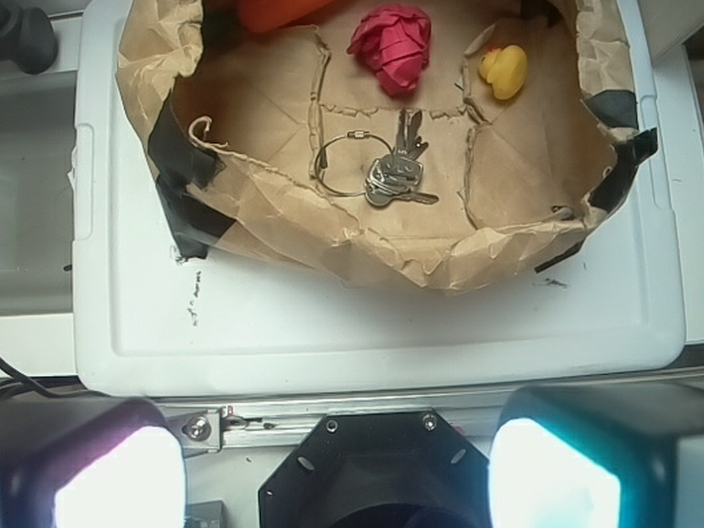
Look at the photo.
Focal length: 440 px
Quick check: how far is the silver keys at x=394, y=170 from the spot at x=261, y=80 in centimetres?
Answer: 11.2 centimeters
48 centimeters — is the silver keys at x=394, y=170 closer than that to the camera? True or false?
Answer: true
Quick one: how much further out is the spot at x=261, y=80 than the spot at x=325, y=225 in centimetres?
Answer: 12.9 centimeters
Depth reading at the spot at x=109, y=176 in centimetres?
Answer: 29.3 centimeters
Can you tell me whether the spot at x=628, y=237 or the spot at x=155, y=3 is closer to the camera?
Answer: the spot at x=155, y=3
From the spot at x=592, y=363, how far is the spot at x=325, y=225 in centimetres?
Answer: 22.1 centimeters
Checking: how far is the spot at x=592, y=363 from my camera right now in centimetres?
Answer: 29.1 centimeters
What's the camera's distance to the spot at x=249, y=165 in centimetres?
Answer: 17.1 centimeters
